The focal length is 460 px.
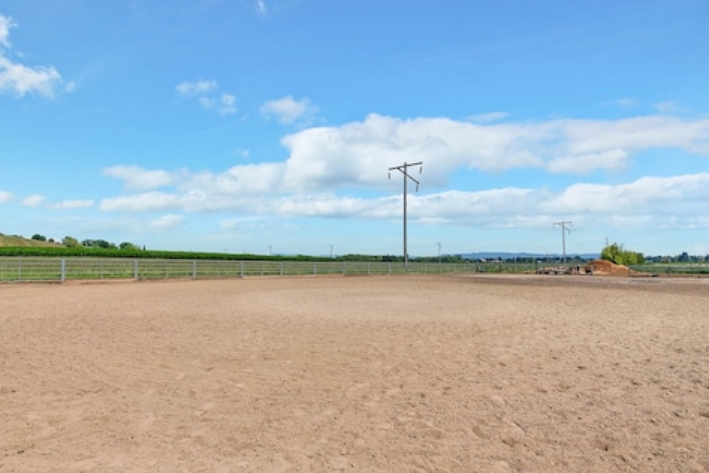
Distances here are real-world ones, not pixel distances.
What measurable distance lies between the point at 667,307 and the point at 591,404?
12.0m

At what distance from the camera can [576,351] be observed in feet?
26.1

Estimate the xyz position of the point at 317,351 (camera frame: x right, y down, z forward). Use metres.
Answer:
(-0.64, 2.01, 7.84)

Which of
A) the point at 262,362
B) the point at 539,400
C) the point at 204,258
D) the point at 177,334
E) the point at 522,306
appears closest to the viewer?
the point at 539,400

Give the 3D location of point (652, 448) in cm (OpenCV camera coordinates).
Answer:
(276, 198, 425)

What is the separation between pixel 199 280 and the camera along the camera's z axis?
94.3ft

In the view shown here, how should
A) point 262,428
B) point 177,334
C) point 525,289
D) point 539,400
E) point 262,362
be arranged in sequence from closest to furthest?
point 262,428, point 539,400, point 262,362, point 177,334, point 525,289

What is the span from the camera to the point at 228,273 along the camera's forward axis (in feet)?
108

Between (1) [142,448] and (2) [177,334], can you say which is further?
(2) [177,334]

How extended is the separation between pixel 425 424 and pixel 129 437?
2973 mm

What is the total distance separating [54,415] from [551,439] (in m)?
5.20

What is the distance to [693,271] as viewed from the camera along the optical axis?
43.3m

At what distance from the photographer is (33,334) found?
29.2ft

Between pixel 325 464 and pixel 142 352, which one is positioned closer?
pixel 325 464

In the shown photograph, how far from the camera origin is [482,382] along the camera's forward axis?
6086mm

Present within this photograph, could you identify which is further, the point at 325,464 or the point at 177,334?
the point at 177,334

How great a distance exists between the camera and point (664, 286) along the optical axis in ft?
86.4

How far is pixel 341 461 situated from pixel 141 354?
16.4 feet

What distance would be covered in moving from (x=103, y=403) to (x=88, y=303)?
10.7 meters

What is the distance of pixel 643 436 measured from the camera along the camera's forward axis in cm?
451

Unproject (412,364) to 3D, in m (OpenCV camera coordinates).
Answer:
(0.88, 1.99, 6.98)

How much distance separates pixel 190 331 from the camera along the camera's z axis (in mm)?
9571

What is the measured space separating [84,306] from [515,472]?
1358cm
